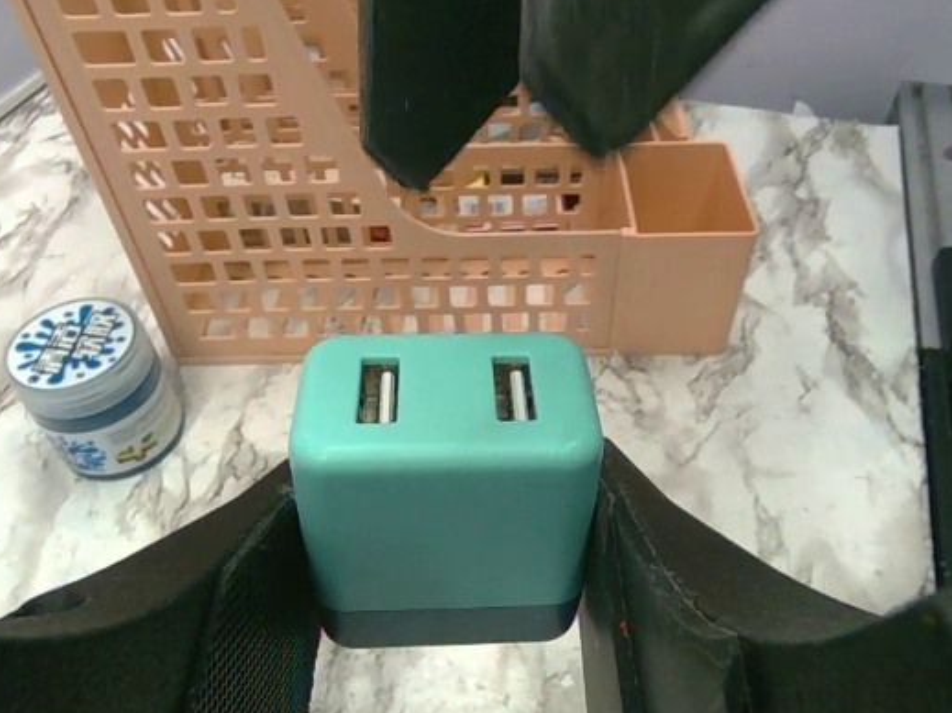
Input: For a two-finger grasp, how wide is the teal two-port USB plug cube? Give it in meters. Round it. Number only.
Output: 0.04
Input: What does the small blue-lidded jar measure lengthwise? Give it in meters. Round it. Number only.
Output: 0.09
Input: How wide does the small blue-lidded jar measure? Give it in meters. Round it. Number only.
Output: 0.06
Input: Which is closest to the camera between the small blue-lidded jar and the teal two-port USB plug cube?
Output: teal two-port USB plug cube
